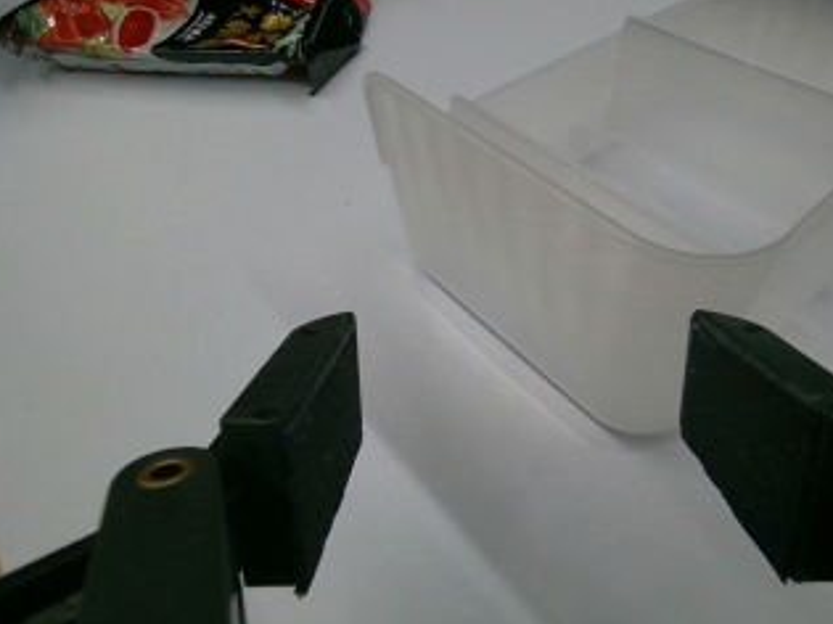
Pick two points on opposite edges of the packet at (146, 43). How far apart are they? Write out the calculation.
True size ≈ 22.1 cm
Opposite edges: (1, 43), (360, 43)
Apparent size = 360 - 1 = 359 px
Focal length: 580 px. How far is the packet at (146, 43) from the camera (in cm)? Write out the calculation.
Depth = focal length * true size / apparent size = 580 * 22.1 / 359 = 35.7 cm
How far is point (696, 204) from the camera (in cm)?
26.5
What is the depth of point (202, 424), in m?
0.199
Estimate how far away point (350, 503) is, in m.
0.179
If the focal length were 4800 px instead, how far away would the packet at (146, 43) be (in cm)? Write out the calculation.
Depth = focal length * true size / apparent size = 4800 * 22.1 / 359 = 295.5 cm
